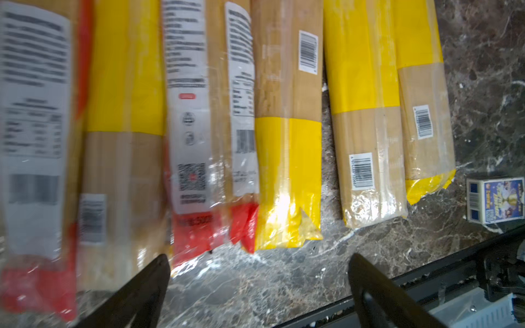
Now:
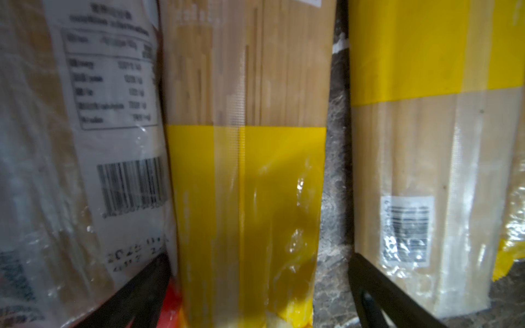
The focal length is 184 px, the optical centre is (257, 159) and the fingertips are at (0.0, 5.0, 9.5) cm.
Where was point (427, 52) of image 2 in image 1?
[360, 91]
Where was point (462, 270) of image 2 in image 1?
[390, 190]
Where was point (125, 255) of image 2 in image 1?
[240, 175]
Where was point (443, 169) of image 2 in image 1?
[373, 140]
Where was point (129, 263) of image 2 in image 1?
[241, 179]
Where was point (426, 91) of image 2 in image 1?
[362, 106]
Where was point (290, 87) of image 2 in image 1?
[306, 104]
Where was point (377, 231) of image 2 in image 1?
[349, 173]
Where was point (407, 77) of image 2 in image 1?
[353, 101]
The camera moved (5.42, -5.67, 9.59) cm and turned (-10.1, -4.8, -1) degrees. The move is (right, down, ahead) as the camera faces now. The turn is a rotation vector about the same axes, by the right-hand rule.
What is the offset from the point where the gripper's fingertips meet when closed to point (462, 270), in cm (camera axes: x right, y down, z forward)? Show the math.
In image 1: (390, 190)
Lens distortion: small
With the camera's turn undone = (390, 190) rotated by (10.1, 4.8, 1) degrees = (412, 161)
Disparity in y = 161 - 270 = -109 px
Pixels from centre = 161 - 159 = 2 px
Depth = (focal length × move down - pixels from centre × move ahead) / disparity = (184 × (-5.67) - 2 × 9.59) / (-109) = (-1043.28 - 19.18) / (-109) = -1062.46 / (-109) = 9.7 cm
Right of the camera ≈ 10.9 cm
Down from the camera ≈ 5.5 cm
Offset = (right, down, depth) - fingertips = (10.9, 5.5, 9.7) - (0.0, 5.0, 9.5) = (10.9, 0.5, 0.2) cm
Would the fingertips close on that exact spot? no
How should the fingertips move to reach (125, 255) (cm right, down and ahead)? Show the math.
In image 1: (240, 175)
Lens distortion: small
With the camera's turn undone = (240, 175) rotated by (10.1, 4.8, 1) degrees = (256, 142)
Disparity in x = 256 - 125 = 131 px
Pixels from centre = 256 - 257 = -1 px
Depth = (focal length × move right - pixels from centre × move ahead) / disparity = (184 × 5.42 - (-1) × 9.59) / 131 = (997.28 - (-9.59)) / 131 = 1006.87 / 131 = 7.7 cm
Right of the camera ≈ -5.5 cm
Down from the camera ≈ 3.8 cm
Offset = (right, down, depth) - fingertips = (-5.5, 3.8, 7.7) - (0.0, 5.0, 9.5) = (-5.5, -1.2, -1.8) cm
Would the fingertips close on that exact spot? no
